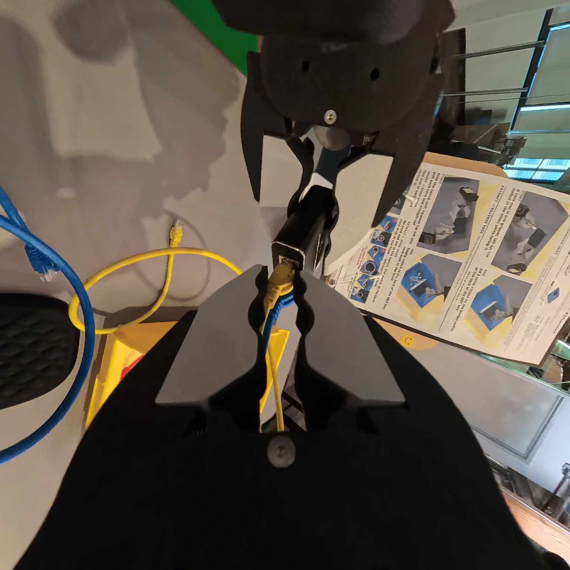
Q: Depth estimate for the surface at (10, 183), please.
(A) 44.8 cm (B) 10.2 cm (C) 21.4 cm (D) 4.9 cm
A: (C)
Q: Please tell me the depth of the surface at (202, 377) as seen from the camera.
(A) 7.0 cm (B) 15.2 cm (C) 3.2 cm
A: (A)
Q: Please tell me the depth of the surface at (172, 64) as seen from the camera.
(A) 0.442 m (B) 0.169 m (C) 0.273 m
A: (C)
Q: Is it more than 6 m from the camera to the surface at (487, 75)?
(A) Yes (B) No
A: (B)
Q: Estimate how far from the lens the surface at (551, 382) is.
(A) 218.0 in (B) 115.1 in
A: (B)
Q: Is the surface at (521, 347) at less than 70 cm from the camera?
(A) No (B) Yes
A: (B)
